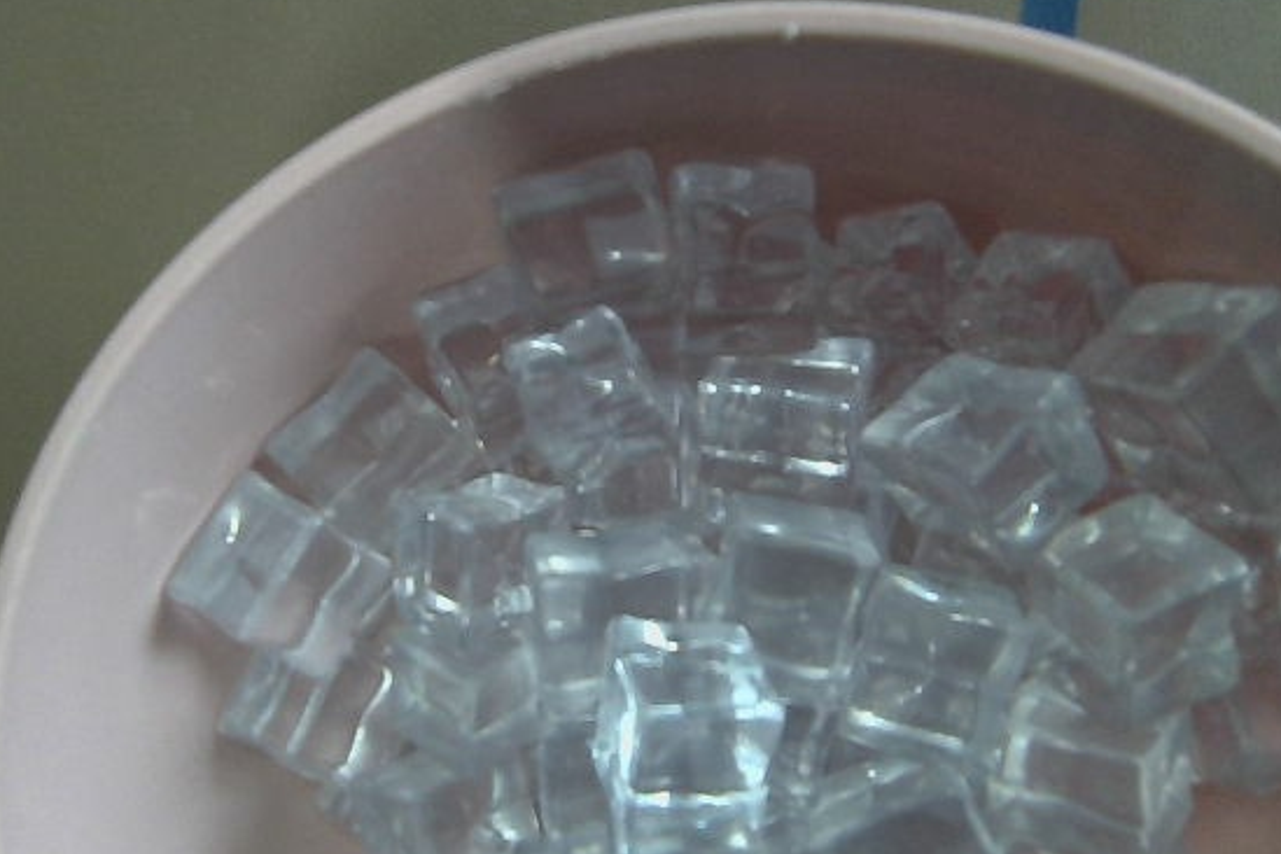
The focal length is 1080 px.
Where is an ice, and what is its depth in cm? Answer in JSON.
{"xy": [1039, 295], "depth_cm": 15.6}
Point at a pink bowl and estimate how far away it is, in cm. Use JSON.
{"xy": [122, 824], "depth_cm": 15.9}
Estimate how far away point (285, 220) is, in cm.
12.6
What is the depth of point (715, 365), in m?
0.164
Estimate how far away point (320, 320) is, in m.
0.157
